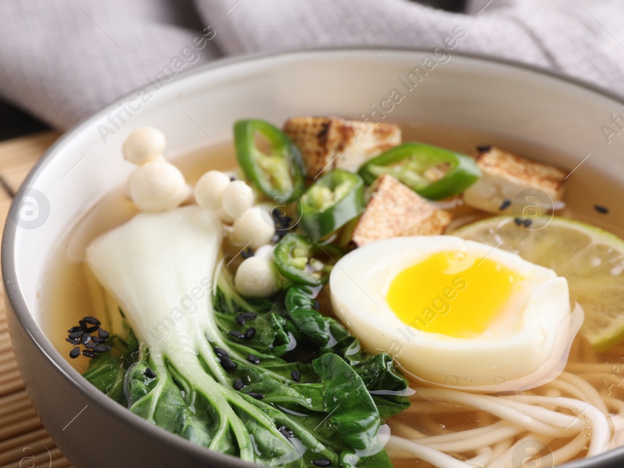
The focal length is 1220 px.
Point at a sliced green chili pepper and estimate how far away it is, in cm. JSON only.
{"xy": [425, 169], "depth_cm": 30.9}
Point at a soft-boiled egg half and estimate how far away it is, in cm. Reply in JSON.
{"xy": [457, 311], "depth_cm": 27.5}
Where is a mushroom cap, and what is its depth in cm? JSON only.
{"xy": [157, 186], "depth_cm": 28.6}
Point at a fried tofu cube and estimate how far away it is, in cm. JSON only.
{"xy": [339, 142], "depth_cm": 30.7}
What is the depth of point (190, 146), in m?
0.31
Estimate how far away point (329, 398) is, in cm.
24.6
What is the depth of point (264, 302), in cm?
28.4
